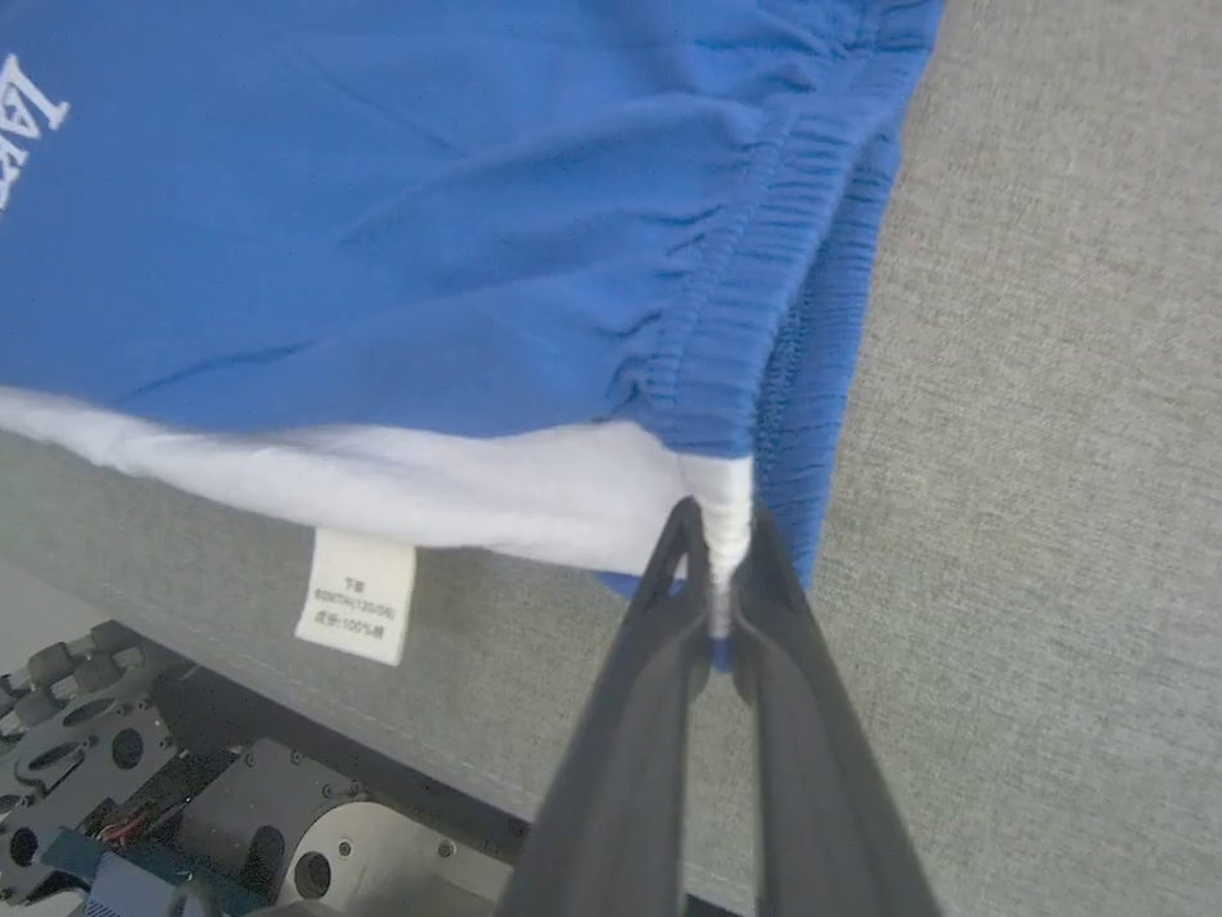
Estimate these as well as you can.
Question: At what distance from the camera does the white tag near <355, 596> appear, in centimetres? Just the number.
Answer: 12.9

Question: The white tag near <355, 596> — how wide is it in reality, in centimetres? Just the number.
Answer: 2.2

